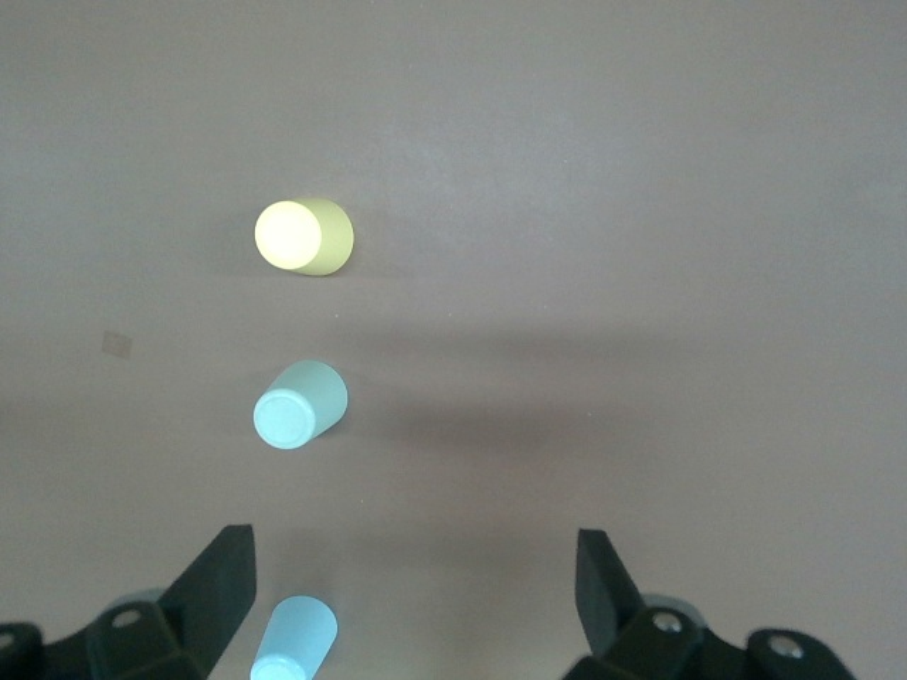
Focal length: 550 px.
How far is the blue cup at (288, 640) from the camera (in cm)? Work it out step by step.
Real size ≈ 6.5 cm
Edge pixels: (265, 632), (324, 654)
Size in the image = √((324 − 265)² + (654 − 632)²) = 63 px
Depth = focal length × real size / size in the image = 550 × 6.5 / 63 = 56.7 cm
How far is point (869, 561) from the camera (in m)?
0.570
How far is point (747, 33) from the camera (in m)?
0.491
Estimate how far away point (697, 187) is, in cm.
51.5
